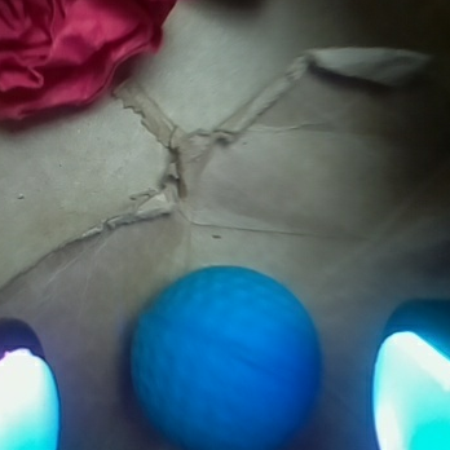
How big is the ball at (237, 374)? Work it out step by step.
Actual size ≈ 3.8 cm
Edges: (159, 296), (294, 431)
Size in the image = √((294 - 159)² + (431 - 296)²) = 191 px
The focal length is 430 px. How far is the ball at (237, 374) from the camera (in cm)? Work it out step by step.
Distance = focal length × actual size / size in the image = 430 × 3.8 / 191 = 8.6 cm
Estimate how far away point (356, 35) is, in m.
0.12
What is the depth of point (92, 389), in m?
0.10
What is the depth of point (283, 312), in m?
0.09
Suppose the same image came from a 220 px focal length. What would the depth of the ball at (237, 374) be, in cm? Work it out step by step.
Distance = focal length × actual size / size in the image = 220 × 3.8 / 191 = 4.4 cm
